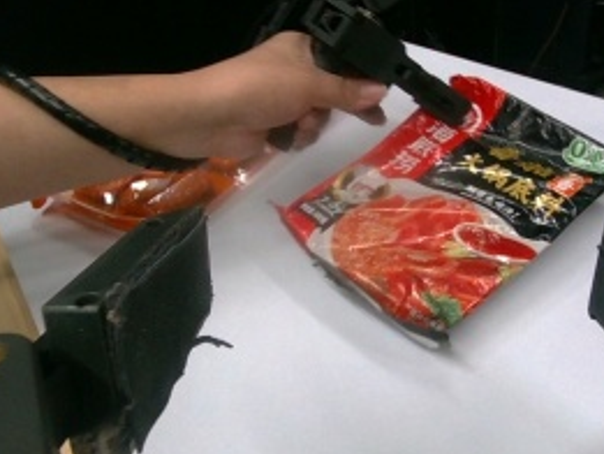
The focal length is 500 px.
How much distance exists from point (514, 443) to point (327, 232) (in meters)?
0.17

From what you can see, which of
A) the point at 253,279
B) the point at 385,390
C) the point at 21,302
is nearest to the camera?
the point at 385,390

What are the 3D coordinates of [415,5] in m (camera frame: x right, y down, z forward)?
(0.359, -0.699, 1.538)

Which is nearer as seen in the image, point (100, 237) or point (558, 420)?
point (558, 420)

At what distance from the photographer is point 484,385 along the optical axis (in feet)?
0.84

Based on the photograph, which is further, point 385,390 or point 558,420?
point 385,390

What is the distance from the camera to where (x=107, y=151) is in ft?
1.04

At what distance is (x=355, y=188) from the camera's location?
1.204 feet

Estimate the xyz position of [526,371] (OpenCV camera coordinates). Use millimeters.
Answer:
(119, 77, 258)

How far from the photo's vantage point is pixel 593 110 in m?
0.44

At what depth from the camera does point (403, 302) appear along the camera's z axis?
0.29 meters

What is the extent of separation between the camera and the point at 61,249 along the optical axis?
422 millimetres

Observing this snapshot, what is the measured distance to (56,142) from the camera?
0.31 m

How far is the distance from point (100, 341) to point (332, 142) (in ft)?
1.39

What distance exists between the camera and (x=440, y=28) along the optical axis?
1.58m

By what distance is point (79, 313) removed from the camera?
6.4 centimetres

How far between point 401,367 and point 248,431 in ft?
0.29

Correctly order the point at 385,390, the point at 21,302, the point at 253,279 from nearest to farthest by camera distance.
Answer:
1. the point at 385,390
2. the point at 253,279
3. the point at 21,302

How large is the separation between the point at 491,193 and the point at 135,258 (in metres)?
0.29

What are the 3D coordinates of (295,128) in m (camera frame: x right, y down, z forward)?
(-0.004, -0.070, 0.356)

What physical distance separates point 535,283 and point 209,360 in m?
0.20

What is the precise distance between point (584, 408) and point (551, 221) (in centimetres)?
11.4

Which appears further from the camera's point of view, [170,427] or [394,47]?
[394,47]
